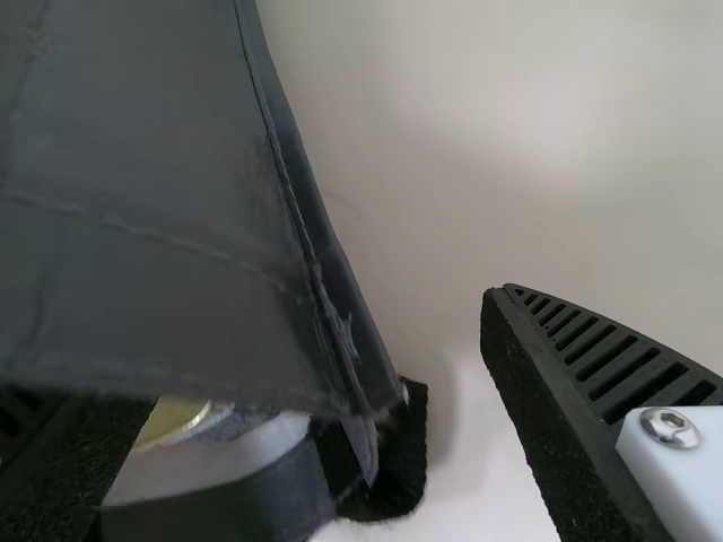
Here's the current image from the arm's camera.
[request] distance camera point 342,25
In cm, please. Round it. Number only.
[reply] 21
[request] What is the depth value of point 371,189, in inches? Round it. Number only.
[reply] 7
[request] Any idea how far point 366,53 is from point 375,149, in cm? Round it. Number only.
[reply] 5
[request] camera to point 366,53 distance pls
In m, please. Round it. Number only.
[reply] 0.20
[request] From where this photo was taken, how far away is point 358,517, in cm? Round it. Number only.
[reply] 15
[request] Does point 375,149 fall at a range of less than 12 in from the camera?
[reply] Yes.
